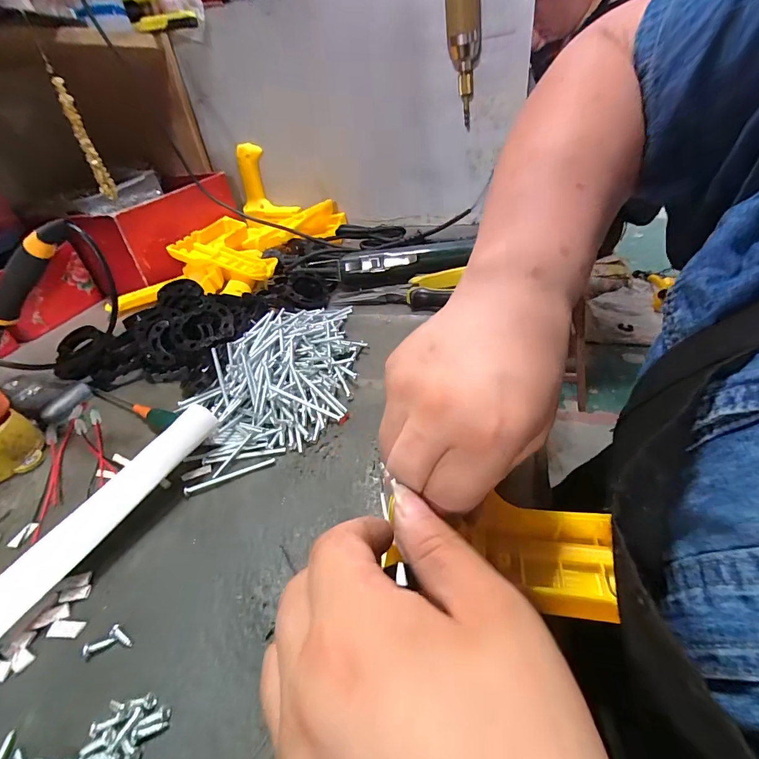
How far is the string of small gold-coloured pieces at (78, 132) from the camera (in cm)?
48.8
